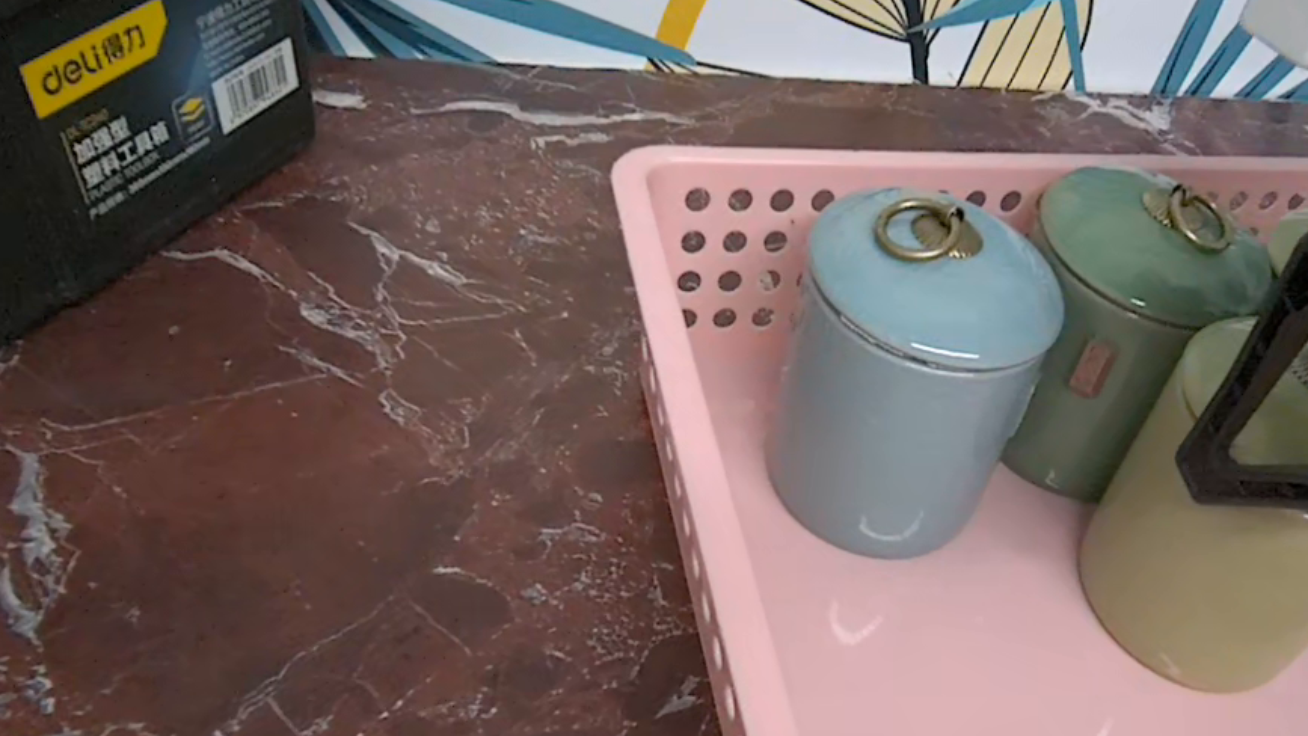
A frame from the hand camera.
> How wide is the blue canister near (898,403) from the gripper's point of view? (Unit: m) Just the number.
0.074
> How big is the blue canister near (898,403) along its longest side? (Unit: m) Just the number.
0.110
> For the log: distance between the green canister near (1121,325) and the olive canister near (1213,572)? (Unit: m) Just the number.
0.078
